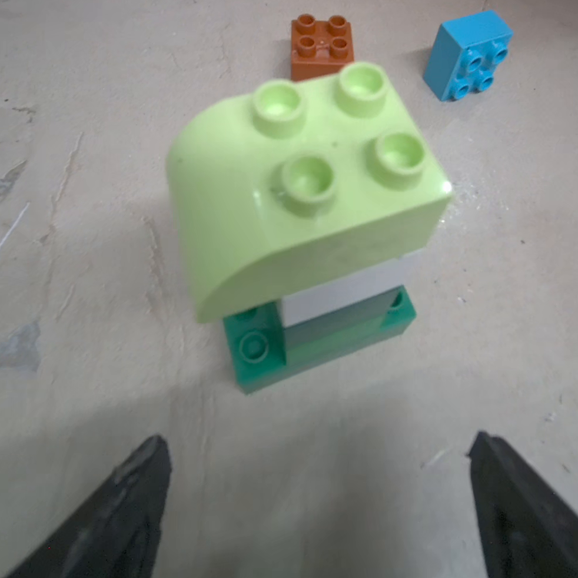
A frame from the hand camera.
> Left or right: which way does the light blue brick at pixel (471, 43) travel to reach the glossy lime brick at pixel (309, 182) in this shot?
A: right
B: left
B
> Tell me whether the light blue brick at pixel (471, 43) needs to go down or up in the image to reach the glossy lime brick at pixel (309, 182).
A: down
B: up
A
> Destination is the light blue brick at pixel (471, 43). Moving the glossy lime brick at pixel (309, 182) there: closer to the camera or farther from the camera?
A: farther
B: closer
A
